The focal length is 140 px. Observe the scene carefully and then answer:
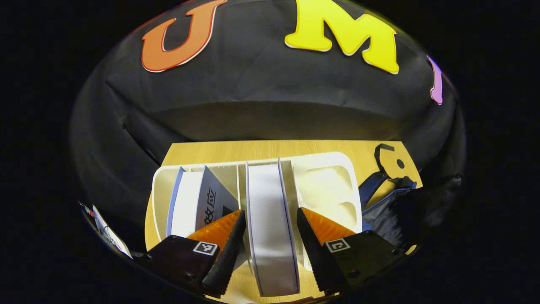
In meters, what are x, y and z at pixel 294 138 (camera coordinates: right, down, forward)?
(0.089, -0.061, 0.458)

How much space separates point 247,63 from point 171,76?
0.216m

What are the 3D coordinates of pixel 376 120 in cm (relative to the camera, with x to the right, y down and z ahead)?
(37.4, -13.5, 34.3)

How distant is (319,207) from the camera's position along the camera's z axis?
170 mm

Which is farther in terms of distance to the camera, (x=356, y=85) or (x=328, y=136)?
(x=328, y=136)

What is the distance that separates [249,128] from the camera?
41.3 cm

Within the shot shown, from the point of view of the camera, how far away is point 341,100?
31.0 cm

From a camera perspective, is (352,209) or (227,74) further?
(227,74)

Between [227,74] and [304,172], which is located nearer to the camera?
[304,172]

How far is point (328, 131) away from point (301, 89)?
20.1cm

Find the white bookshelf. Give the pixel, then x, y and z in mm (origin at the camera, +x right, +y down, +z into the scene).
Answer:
[333,185], at (100, 57, 187)

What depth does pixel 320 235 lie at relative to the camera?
7.8 cm

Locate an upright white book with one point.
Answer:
(270, 198)

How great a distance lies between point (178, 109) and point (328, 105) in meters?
0.448

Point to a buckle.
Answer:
(400, 164)

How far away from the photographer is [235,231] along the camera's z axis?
0.303ft

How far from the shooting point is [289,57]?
0.227 m

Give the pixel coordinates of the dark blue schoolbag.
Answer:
[388, 202]

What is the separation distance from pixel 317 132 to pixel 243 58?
347mm

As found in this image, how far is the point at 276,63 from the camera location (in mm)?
243

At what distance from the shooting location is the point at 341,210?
0.175 m
